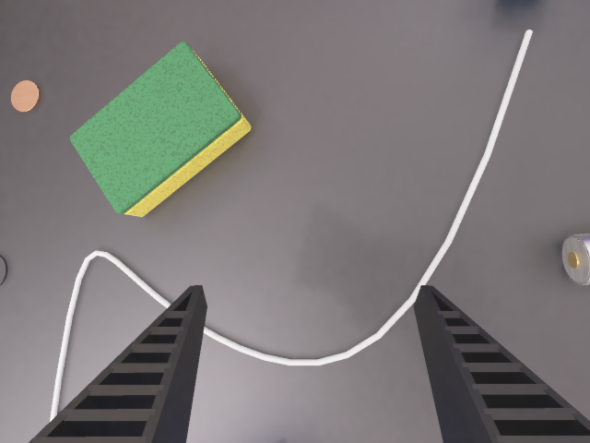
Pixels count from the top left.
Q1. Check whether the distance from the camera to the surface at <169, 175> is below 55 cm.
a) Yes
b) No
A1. a)

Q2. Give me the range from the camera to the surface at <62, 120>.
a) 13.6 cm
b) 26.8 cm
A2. b)

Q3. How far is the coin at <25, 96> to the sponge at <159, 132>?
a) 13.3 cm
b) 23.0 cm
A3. a)

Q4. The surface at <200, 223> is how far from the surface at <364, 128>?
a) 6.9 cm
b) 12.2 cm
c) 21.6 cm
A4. b)

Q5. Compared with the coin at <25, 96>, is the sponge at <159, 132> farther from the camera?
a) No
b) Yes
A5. a)

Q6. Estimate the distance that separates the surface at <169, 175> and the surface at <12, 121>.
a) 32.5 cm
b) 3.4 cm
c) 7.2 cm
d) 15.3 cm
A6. d)

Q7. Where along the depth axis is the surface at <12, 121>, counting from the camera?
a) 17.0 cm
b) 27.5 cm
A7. b)

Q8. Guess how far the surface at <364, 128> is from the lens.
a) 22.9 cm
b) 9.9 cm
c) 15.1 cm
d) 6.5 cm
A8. a)

